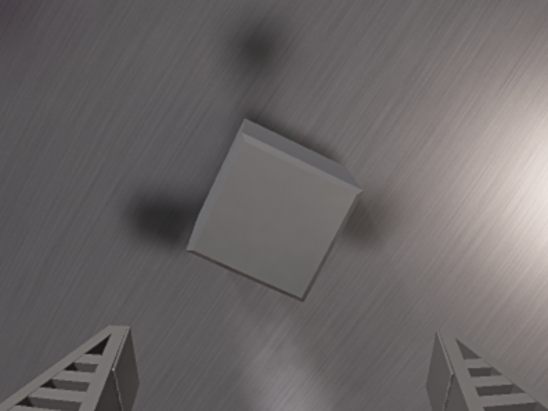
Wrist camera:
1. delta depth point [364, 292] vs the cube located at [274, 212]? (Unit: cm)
4.3
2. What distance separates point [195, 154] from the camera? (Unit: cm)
17.7
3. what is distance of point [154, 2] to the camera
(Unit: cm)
16.5
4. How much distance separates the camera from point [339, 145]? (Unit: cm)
17.8
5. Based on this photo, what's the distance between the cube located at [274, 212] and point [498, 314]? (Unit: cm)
9.7
